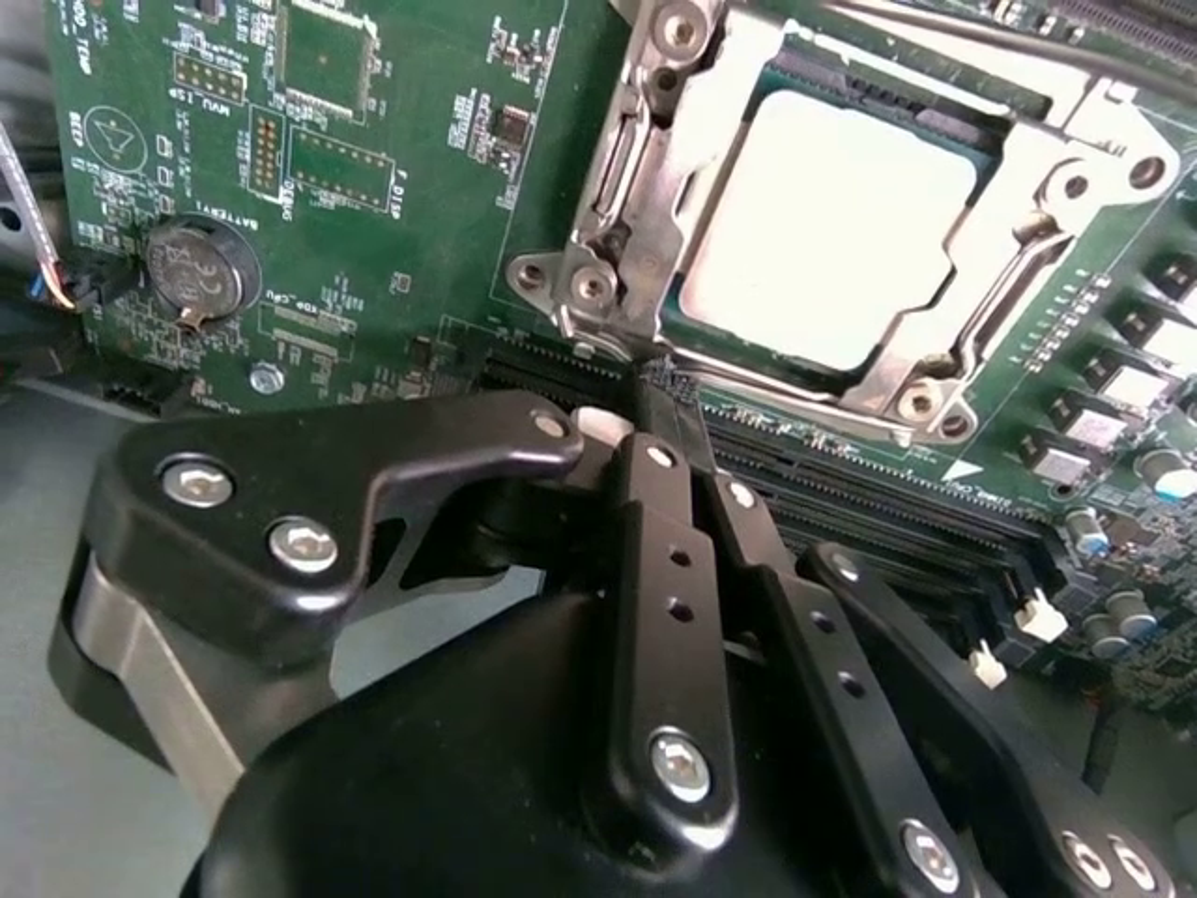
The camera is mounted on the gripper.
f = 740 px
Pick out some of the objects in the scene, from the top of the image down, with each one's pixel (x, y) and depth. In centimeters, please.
1. green motherboard: [382, 167]; 14.0 cm
2. metal CPU socket bracket: [657, 257]; 13.5 cm

